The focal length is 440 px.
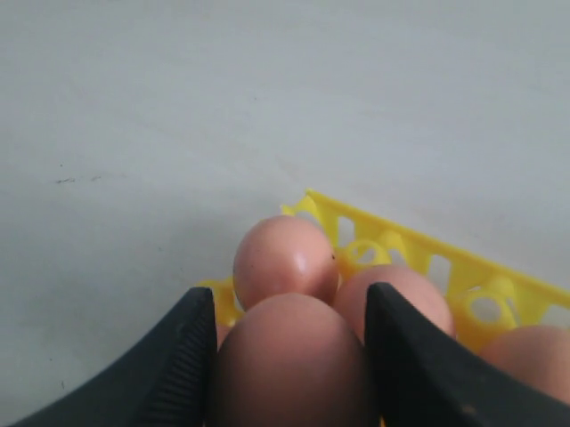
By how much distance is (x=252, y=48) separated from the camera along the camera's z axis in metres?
0.370

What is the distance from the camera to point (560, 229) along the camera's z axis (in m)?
0.219

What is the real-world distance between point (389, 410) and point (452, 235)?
148 mm

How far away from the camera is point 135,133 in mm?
335

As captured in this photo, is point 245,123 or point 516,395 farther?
point 245,123

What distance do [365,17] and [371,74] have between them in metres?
0.073

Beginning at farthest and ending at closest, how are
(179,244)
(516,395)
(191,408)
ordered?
(179,244), (191,408), (516,395)

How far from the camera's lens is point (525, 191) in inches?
9.31

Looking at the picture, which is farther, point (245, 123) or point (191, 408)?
point (245, 123)

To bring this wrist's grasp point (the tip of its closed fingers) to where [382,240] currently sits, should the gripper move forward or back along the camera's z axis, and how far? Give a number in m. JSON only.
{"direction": "forward", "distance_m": 0.078}

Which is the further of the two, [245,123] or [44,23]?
[44,23]

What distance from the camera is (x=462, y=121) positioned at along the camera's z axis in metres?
0.275

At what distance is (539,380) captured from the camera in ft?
0.387

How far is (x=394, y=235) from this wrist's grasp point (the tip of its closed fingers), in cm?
9.5

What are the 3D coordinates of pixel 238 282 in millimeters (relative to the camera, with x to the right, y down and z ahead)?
(-18, 34, 173)

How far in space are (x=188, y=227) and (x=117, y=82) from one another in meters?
0.184

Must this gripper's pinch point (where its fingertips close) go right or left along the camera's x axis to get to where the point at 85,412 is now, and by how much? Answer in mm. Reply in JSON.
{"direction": "left", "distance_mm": 31}

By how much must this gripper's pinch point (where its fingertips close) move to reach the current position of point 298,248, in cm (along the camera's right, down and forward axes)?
(0.4, -1.4, 4.4)

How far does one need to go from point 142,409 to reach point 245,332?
0.042m

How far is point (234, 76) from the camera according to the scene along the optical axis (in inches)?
13.85

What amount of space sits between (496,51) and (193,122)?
220 mm

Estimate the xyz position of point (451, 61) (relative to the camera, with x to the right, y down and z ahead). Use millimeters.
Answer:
(117, -94, 309)

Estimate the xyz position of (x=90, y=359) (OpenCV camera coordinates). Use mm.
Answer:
(-101, 86, 231)

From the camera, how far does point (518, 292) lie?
17.6 cm

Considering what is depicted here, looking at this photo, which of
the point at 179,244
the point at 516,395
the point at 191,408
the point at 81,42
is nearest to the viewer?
the point at 516,395

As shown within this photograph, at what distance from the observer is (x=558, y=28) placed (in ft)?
1.007

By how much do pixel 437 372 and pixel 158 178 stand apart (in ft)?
0.840
